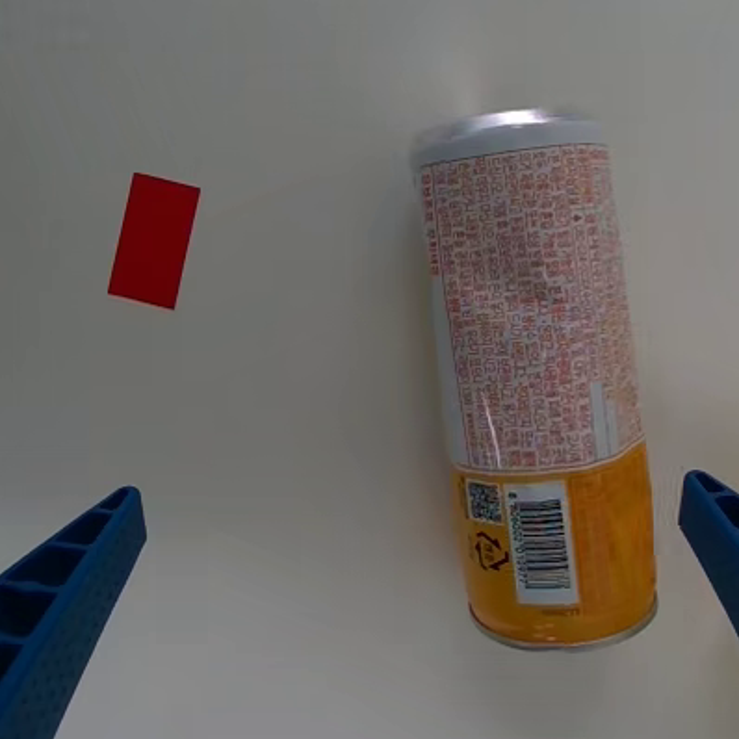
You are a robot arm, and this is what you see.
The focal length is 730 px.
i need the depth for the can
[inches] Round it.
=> 7
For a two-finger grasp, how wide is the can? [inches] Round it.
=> 2
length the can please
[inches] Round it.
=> 5
